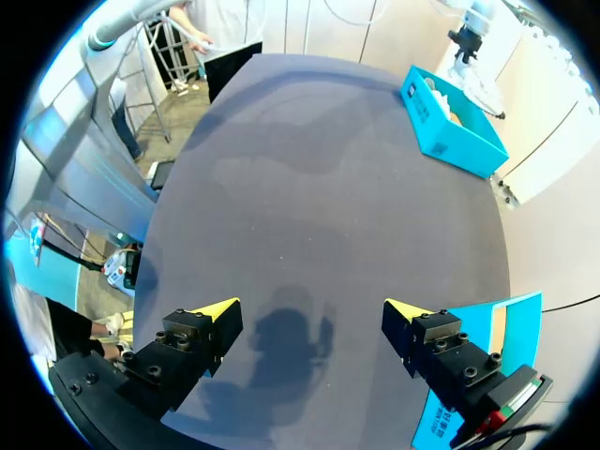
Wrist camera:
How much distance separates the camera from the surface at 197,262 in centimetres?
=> 32.0 cm
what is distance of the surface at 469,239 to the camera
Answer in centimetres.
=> 38.8 cm
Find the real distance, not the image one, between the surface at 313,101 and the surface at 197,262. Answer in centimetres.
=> 52.2 cm
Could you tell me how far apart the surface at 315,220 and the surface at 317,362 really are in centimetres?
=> 25.6 cm
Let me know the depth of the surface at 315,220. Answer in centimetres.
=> 36.7 cm
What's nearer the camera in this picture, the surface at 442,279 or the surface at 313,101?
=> The surface at 442,279
